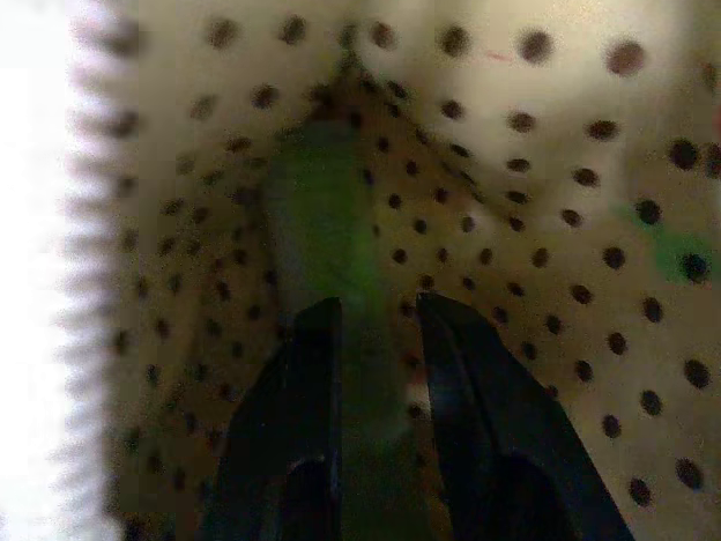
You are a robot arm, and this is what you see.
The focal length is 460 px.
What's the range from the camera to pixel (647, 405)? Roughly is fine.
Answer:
8 cm
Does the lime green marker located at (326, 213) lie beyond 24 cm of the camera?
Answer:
no
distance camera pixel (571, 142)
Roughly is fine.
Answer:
8 cm
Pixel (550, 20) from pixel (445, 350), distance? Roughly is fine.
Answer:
5 cm
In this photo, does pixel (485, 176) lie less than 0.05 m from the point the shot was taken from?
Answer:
no
